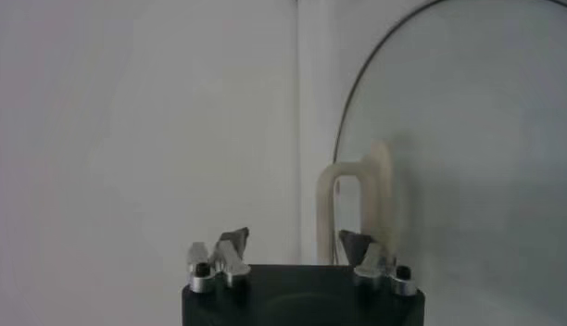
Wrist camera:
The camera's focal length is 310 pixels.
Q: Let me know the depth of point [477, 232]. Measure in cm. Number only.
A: 16.8
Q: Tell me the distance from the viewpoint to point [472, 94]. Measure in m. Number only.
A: 0.164
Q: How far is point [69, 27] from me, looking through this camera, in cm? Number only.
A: 44.1
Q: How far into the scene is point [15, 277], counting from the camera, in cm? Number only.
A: 42.5
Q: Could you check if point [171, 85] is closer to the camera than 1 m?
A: yep
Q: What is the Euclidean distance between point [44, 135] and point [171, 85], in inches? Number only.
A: 7.6
